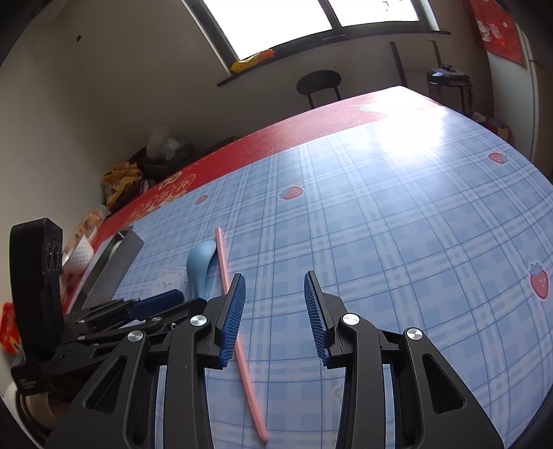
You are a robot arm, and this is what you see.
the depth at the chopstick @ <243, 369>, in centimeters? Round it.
12
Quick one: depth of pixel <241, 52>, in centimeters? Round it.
95
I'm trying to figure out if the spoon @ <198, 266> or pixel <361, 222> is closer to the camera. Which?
pixel <361, 222>
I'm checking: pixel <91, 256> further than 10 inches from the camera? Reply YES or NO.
YES
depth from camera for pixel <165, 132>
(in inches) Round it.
40
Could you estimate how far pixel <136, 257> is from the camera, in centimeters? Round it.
33
